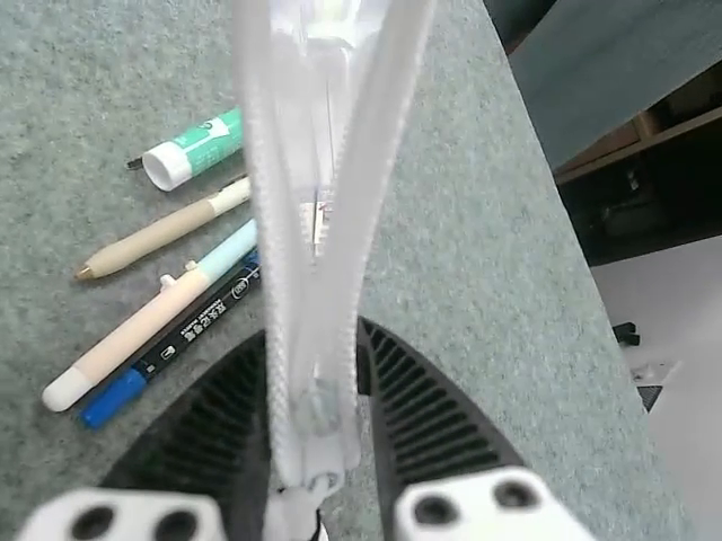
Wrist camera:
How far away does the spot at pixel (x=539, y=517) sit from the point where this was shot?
7.3 centimeters
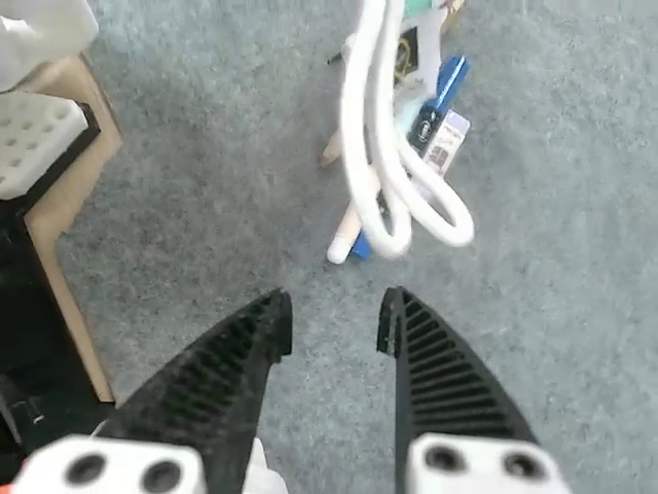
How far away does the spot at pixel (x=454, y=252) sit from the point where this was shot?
28.7 centimeters
